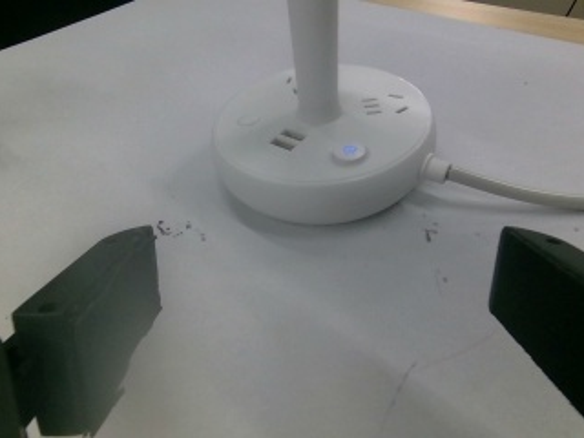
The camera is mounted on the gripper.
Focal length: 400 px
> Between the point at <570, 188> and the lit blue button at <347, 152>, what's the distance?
11.2 centimetres
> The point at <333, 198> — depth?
17.3 centimetres
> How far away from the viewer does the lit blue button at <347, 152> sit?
17.7 centimetres
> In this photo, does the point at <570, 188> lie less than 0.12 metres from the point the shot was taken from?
no
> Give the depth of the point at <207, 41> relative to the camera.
36.8 centimetres
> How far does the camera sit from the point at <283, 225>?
19.5 centimetres
